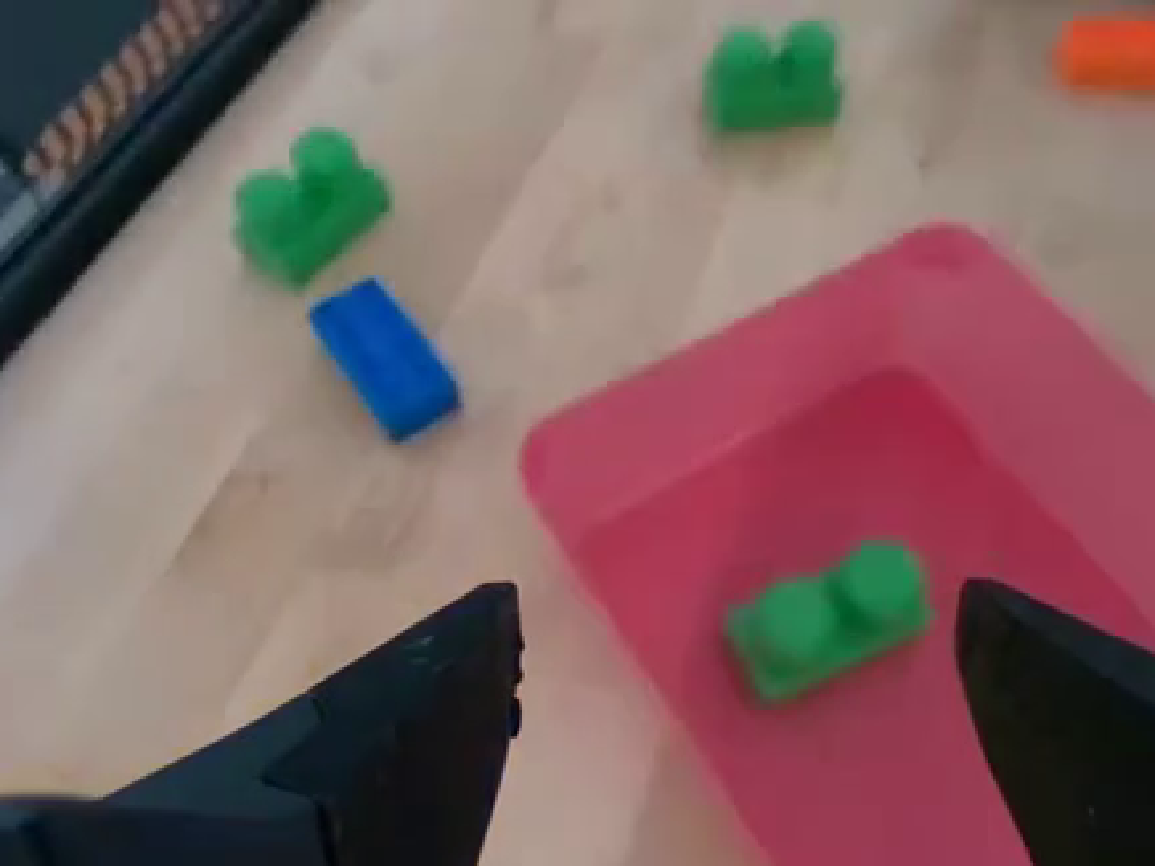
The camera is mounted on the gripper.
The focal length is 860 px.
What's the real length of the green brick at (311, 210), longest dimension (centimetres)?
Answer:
6.1 centimetres
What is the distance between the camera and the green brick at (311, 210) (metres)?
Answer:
0.358 metres
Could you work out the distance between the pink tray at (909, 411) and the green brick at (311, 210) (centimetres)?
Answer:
26.1 centimetres
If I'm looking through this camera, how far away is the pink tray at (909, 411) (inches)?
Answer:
13.5 inches
